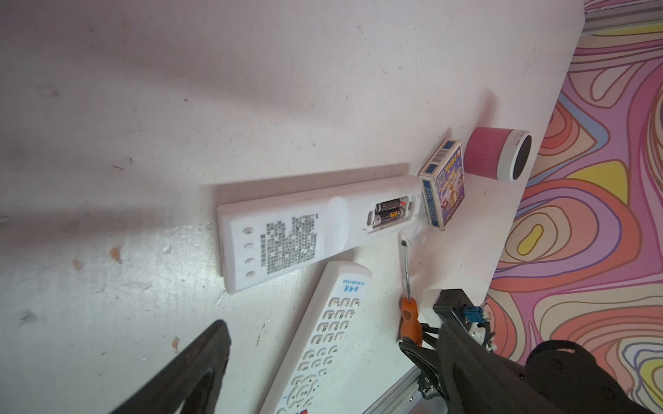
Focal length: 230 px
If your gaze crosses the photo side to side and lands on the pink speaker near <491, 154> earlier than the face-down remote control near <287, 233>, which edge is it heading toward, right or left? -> left
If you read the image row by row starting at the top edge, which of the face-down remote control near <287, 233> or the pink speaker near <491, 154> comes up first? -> the pink speaker
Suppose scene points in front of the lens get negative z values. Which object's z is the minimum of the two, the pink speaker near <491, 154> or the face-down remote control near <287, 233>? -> the pink speaker
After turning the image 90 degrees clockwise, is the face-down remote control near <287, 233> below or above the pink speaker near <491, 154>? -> above
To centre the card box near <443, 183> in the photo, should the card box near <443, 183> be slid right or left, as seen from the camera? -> left
